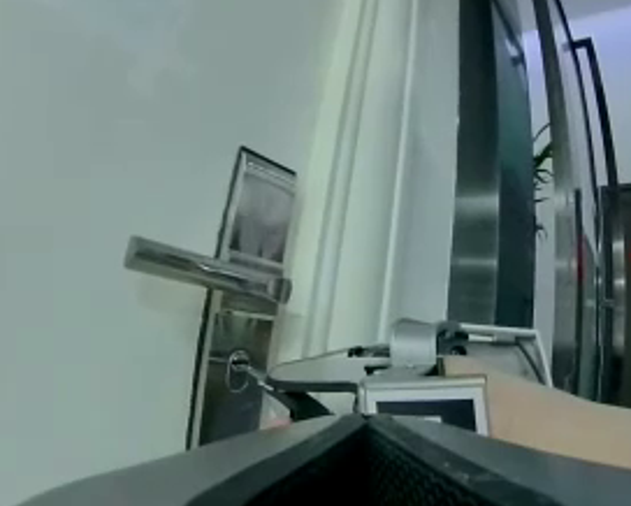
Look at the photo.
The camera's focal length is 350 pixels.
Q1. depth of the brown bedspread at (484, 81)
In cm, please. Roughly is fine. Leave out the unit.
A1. not in view

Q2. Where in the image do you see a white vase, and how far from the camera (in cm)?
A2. no white vase in view

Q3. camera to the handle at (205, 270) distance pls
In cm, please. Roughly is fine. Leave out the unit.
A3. 25

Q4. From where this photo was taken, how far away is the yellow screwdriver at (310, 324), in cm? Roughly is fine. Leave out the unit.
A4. yellow screwdriver not found

